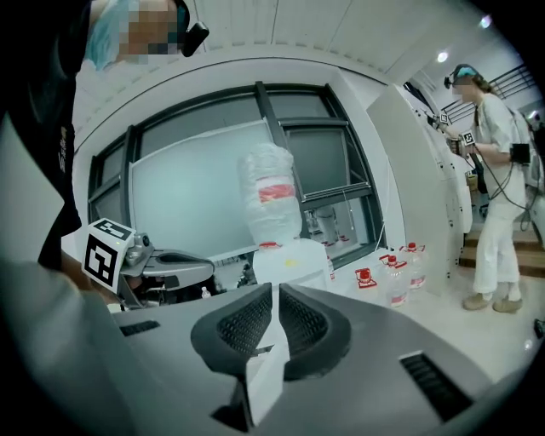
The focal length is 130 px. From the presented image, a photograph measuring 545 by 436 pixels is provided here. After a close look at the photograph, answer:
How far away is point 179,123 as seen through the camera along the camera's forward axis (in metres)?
1.202

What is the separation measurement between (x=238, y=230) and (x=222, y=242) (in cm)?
19.5

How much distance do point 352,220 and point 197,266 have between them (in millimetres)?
1902

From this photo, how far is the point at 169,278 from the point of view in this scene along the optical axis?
13.9 centimetres

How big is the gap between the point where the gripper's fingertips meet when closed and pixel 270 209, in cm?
45.2

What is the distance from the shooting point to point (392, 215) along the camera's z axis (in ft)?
3.581

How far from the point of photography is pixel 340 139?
140.8 centimetres

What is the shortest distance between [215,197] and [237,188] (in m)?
0.229

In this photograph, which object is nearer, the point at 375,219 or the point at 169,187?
the point at 169,187

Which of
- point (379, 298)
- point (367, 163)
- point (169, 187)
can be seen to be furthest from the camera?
point (367, 163)

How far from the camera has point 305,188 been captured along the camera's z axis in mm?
1329

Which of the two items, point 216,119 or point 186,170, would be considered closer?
point 186,170

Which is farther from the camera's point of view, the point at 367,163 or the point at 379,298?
the point at 367,163

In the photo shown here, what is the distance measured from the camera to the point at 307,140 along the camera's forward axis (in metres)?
1.329

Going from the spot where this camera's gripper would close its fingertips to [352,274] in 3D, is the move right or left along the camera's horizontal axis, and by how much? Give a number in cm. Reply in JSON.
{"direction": "right", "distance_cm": 70.2}

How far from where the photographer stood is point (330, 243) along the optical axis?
1645 millimetres

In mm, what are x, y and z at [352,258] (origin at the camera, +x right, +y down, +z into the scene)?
(855, 441, 1245)

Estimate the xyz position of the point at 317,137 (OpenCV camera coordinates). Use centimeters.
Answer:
(51.0, -96.2, 135.1)

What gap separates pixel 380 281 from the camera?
76.3 cm

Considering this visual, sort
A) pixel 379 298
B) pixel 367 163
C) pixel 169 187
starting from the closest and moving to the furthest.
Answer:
pixel 379 298, pixel 169 187, pixel 367 163

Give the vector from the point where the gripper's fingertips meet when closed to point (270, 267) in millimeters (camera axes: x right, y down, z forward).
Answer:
(-10, 149, 396)

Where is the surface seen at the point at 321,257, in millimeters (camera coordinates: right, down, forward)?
(202, 170, 523)

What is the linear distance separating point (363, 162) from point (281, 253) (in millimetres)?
1511

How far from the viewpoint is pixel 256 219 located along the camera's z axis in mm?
571

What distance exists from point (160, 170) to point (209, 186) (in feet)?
2.173

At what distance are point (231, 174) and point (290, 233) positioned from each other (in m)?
0.927

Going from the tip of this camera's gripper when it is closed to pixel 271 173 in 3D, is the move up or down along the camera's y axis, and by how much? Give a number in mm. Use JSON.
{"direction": "up", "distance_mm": 245}
